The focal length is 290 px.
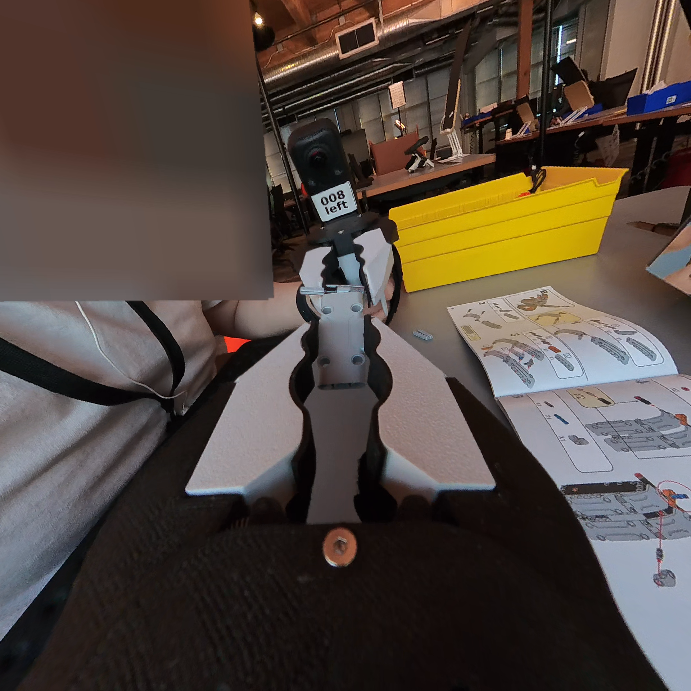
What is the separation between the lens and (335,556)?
0.053 meters

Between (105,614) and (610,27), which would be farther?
(610,27)

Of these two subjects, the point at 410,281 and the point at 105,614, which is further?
the point at 410,281

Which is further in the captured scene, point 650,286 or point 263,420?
point 650,286

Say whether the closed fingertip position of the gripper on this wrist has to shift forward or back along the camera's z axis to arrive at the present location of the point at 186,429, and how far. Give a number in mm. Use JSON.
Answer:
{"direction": "back", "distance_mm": 76}

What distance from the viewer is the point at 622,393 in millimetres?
199

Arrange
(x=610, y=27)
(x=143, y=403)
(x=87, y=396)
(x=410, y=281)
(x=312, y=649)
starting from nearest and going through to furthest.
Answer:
(x=312, y=649)
(x=87, y=396)
(x=143, y=403)
(x=410, y=281)
(x=610, y=27)

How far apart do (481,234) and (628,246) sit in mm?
202

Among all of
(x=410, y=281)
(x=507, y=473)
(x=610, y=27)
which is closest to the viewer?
(x=507, y=473)

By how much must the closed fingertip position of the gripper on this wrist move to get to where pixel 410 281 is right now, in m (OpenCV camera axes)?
(0.102, -0.086, 0.294)

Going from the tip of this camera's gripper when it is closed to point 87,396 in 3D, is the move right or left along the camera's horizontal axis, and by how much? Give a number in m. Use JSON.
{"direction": "left", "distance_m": 0.184}

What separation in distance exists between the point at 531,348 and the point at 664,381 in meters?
0.081

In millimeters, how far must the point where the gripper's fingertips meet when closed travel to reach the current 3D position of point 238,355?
274

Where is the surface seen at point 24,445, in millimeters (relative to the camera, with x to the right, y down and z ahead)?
(-204, 63, 184)

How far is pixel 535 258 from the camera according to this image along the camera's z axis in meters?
0.413

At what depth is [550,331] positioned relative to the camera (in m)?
0.266

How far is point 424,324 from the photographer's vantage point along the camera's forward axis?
1.204ft

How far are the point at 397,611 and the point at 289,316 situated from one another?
0.380 m

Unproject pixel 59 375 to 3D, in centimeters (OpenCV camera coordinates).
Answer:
(-19.3, 2.0, 19.6)

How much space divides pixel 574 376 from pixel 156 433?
36.5 centimetres

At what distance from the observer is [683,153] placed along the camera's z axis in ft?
7.355

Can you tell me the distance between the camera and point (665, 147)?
2092 millimetres

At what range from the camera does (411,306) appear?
1.373ft

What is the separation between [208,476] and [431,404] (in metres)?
0.061

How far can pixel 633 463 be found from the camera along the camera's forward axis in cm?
16.3

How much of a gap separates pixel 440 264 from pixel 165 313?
0.363 m

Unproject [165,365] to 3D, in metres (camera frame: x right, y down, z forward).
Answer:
(-0.178, 0.019, 0.285)
